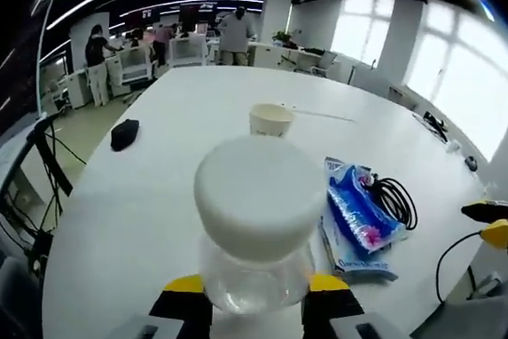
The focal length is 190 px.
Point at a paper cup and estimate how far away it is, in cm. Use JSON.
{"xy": [272, 118], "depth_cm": 28.7}
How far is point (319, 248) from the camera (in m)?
0.224
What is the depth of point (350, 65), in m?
2.680
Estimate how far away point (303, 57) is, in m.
2.727
